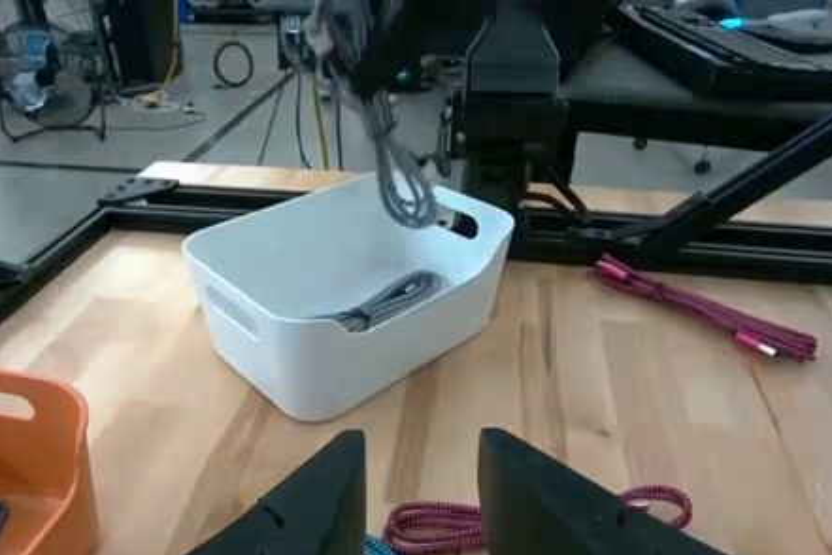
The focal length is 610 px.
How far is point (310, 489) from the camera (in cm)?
8.0
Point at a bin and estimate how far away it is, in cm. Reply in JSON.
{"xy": [304, 357], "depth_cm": 34.0}
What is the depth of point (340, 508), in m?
0.076
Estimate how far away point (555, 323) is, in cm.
45.2
